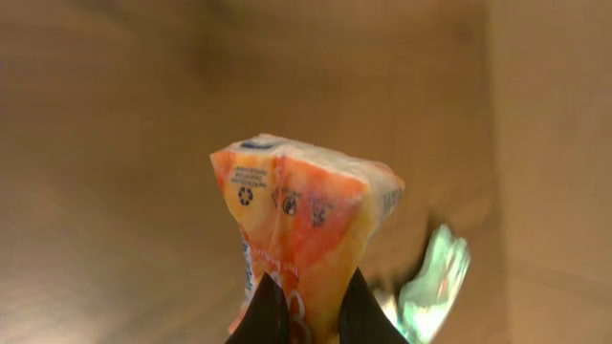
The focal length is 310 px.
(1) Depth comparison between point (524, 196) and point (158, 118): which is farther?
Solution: Point (524, 196)
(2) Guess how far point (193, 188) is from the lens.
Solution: About 23.8 cm
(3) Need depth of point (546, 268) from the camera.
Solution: About 44.4 cm
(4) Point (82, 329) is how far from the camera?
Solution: About 20.4 cm
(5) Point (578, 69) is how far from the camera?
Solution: About 39.2 cm
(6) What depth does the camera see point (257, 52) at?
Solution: About 26.2 cm
